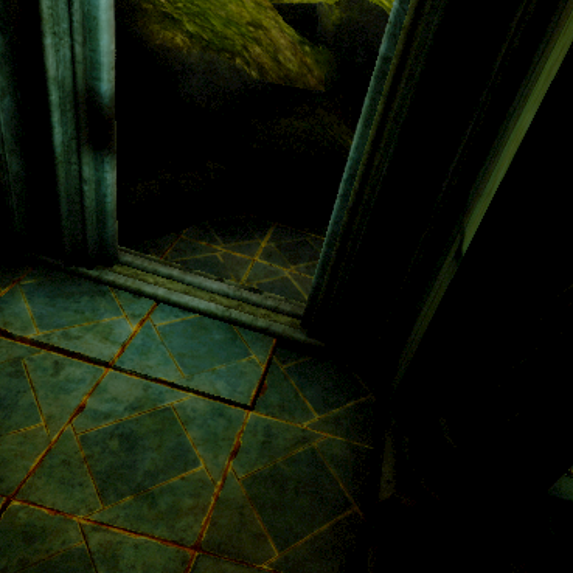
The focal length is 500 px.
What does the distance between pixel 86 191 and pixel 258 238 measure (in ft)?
9.26

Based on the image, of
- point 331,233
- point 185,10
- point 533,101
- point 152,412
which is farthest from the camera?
point 185,10

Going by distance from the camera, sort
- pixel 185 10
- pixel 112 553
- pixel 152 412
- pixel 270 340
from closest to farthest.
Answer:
1. pixel 112 553
2. pixel 152 412
3. pixel 270 340
4. pixel 185 10

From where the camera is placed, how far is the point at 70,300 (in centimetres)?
433

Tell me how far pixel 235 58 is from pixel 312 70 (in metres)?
1.83

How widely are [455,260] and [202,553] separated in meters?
2.30

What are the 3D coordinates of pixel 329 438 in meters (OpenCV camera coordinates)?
(0.34, 1.18, 3.72)

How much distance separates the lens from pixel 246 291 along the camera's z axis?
482 cm

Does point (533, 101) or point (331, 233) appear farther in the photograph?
point (331, 233)

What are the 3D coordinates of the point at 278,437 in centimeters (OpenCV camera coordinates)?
(-4, 113, 365)

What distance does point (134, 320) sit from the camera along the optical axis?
4282mm

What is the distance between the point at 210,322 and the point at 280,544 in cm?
202

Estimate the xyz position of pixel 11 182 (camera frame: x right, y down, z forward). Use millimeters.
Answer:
(-2076, -774, 4159)

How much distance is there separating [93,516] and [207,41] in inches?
217

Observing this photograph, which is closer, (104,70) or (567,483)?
(104,70)

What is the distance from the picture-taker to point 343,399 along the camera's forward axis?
4.09 m

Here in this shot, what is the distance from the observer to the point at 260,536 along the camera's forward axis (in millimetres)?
3034

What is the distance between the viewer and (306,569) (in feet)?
9.57

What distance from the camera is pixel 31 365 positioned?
378 cm

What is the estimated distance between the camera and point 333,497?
332 centimetres

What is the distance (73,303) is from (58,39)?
192 centimetres

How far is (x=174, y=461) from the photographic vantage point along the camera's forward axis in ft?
11.0
